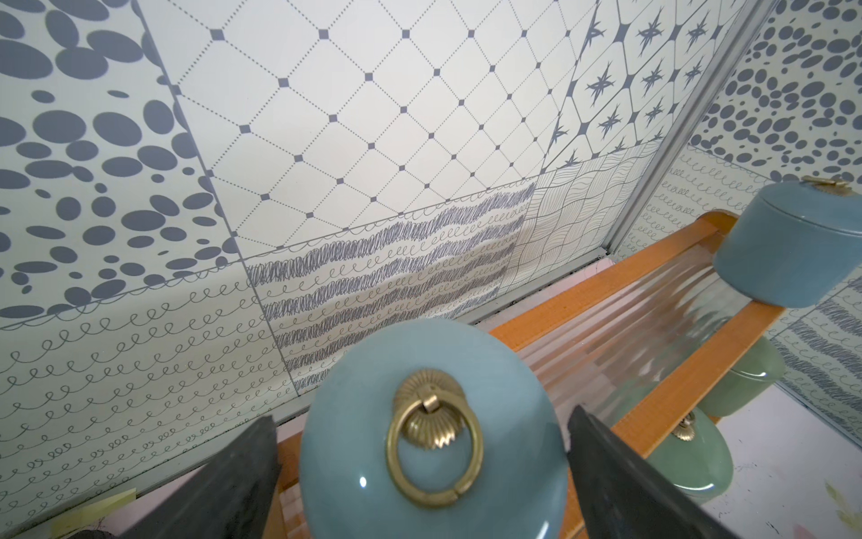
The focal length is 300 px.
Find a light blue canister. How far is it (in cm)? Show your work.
Pixel: (429, 375)
Opposite edges: (305, 429), (559, 429)
Size in pixels = 559 - 305 = 254 px
Real size ≈ 7.6 cm
Distance from the camera = focal length · real size / size in pixels = 300 · 7.6 / 254 = 9.0 cm
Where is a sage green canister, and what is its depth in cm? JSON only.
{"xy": [758, 369], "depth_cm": 28.6}
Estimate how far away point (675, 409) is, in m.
0.190
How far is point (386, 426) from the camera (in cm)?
8.3
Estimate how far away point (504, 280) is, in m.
0.616
